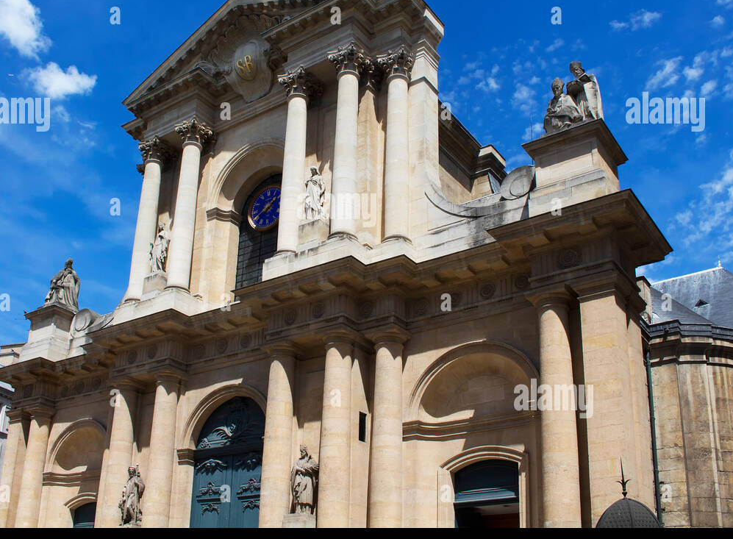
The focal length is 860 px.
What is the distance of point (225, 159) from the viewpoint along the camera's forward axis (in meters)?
26.2

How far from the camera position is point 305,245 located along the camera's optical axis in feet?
70.0

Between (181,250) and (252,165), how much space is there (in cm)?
345

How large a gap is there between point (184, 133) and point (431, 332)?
36.6 ft

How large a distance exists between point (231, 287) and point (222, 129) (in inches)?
203

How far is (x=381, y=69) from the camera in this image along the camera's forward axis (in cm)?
2280

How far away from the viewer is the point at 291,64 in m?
24.0

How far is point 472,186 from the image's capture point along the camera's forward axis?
27.1m

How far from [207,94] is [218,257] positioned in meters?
5.36

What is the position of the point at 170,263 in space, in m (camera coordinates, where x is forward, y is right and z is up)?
(24.81, -5.72, 0.17)

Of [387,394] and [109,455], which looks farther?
[109,455]

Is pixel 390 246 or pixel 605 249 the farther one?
pixel 390 246

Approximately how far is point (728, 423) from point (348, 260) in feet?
33.9

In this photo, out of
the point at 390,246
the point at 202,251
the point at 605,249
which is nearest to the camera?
the point at 605,249

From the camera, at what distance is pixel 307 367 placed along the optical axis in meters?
21.0

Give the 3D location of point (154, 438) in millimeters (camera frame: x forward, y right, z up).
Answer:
(22661, -5622, -4470)

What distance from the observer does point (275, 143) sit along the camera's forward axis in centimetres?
2499

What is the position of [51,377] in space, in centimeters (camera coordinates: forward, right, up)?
(2690, -994, -342)

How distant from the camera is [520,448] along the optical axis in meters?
18.0

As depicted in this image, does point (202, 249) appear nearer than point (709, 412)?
No

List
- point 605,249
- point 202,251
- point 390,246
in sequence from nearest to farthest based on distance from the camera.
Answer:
point 605,249, point 390,246, point 202,251

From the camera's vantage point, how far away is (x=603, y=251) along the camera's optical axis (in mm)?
17218

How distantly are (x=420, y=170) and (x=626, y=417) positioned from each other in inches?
332
